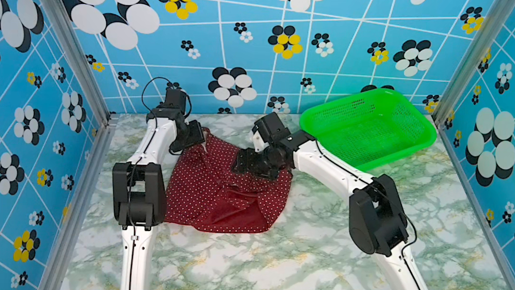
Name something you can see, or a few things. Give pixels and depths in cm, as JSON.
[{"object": "green plastic basket", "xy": [368, 129], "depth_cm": 118.6}]
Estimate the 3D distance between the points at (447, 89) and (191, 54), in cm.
84.7
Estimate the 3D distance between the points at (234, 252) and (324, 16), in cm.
69.3
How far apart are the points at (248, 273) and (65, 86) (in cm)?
75.6
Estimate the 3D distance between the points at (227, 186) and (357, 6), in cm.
61.4
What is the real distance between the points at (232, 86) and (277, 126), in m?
0.391
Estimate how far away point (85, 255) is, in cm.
92.0
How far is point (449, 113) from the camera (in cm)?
121.0
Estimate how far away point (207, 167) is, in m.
1.069
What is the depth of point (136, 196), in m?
0.705
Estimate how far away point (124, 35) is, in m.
1.026
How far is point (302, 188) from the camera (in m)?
1.045
